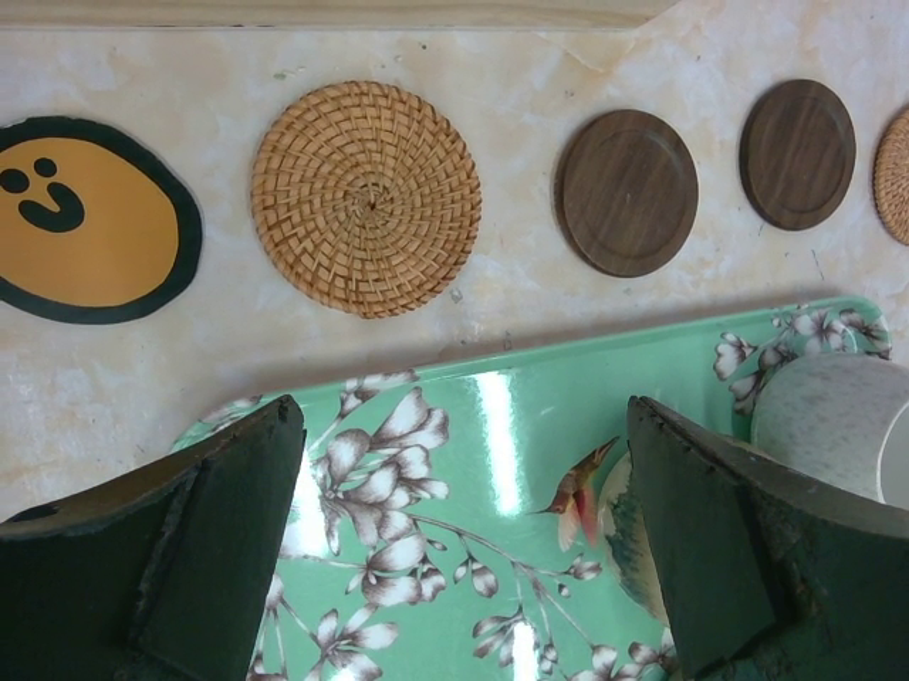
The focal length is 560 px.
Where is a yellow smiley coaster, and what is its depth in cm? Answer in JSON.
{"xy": [85, 219], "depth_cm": 22.4}
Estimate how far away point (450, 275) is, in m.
0.276
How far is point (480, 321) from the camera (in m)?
0.290
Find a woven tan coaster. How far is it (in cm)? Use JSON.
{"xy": [367, 196], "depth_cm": 25.8}
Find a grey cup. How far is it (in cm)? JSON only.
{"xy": [831, 417], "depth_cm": 28.9}
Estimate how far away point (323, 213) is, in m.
0.252
